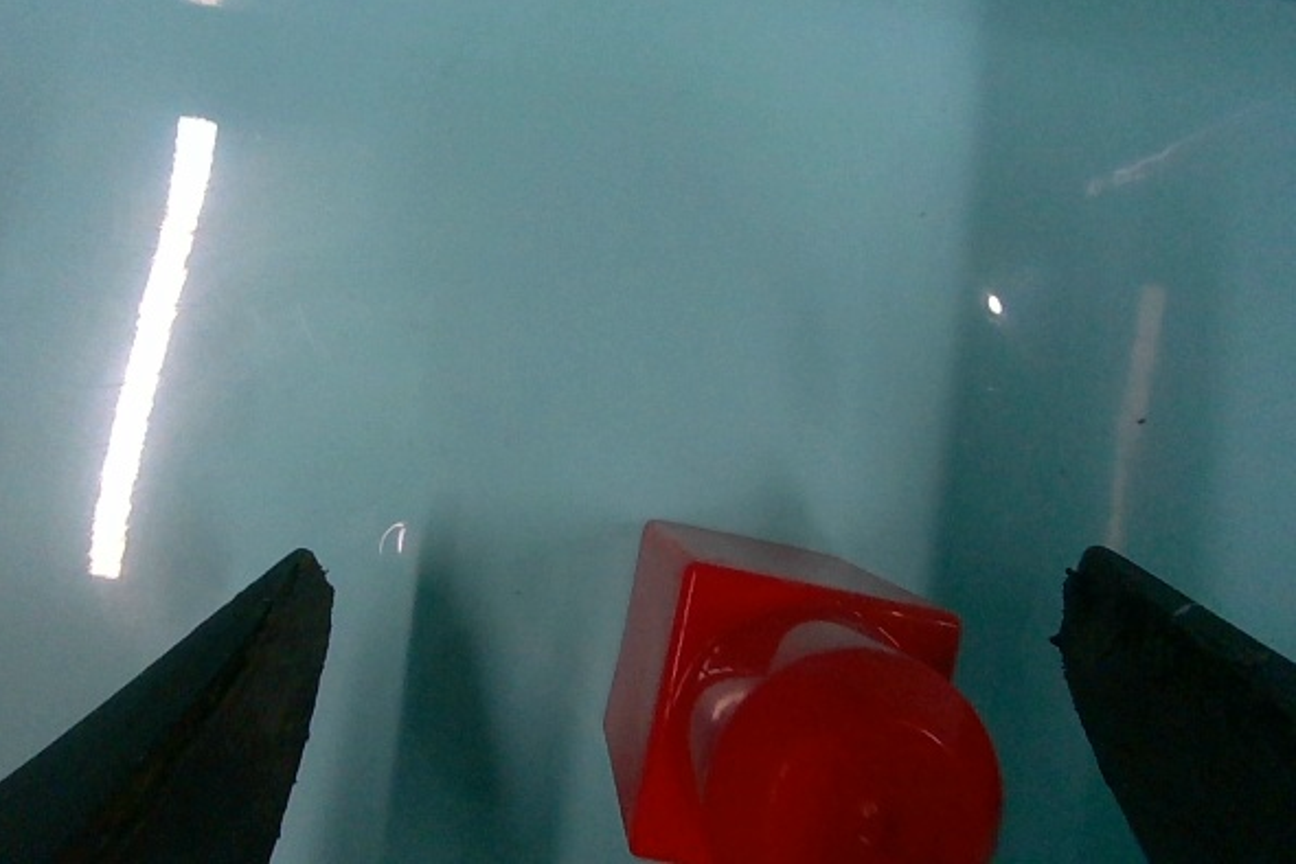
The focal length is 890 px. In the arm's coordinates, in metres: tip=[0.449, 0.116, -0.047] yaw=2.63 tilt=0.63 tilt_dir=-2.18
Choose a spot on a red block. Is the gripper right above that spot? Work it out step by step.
Red block: at (803, 735)
Spot straight below the gripper: (683, 559)
Gap right in the image ~ 0.006 m
Gap up in the image ~ -0.010 m
Image right, in the arm's axes = (cos(yaw), sin(yaw)) = (cos(2.63), sin(2.63)) = (-0.872, 0.490)
Image up, in the arm's axes = (-sin(yaw), cos(yaw)) = (-0.490, -0.872)
Move = gap right * image right + gap up * image up = 0.006 * (-0.872, 0.490) + (-0.010) * (-0.490, -0.872) = (0.000, 0.012) m
New position = tip + move = (0.449, 0.116) + (0.000, 0.012) = (0.449, 0.128) m
Length of the move = sqrt(0.000**2 + 0.012**2) = 0.012 m
Lined up (within 0.02 m)? 0.012 < 0.02, so yes
